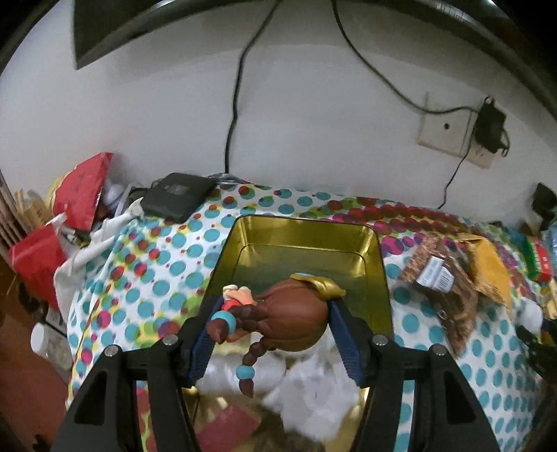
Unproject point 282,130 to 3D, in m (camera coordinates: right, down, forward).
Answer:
(0.012, -0.165, 0.291)

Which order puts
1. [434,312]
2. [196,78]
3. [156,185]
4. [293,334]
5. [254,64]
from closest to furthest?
[293,334]
[434,312]
[254,64]
[196,78]
[156,185]

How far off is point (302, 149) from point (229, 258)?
0.671ft

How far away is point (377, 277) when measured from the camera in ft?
0.620

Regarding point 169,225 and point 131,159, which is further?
point 131,159

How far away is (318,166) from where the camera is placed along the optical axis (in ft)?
1.065

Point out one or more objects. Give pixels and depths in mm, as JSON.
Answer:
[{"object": "brown-haired doll", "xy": [289, 321], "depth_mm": 97}, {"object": "gold tin", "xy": [306, 232], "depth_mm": 240}]

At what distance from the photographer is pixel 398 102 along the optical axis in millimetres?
213

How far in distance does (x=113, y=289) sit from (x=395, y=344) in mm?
318

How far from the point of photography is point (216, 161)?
35.4 cm

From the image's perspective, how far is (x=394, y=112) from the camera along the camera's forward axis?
8.89 inches

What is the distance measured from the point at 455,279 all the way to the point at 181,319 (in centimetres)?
30.0

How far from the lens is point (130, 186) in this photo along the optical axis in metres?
0.402

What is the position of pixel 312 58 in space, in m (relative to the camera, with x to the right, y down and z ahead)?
(0.050, -0.237, 0.201)

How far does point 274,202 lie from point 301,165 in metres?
0.077

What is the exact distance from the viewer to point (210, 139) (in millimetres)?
322

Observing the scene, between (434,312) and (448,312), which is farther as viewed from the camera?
(434,312)

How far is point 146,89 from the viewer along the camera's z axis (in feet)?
0.827
